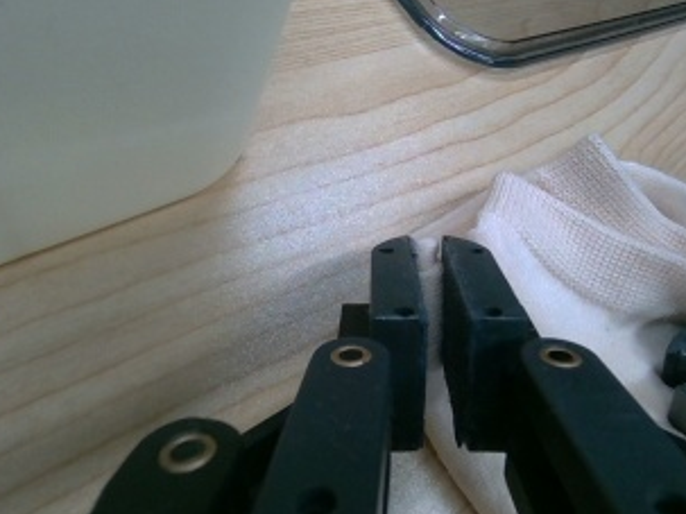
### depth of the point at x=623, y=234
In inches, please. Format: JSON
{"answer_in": 3.8}

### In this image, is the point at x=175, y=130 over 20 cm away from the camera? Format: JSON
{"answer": false}

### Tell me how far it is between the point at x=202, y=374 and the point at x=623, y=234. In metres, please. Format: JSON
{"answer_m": 0.089}

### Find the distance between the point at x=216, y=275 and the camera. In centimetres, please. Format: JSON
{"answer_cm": 10.5}

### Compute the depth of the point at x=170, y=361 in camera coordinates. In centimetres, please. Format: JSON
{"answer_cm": 9.5}

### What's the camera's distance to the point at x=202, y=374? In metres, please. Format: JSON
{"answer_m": 0.096}

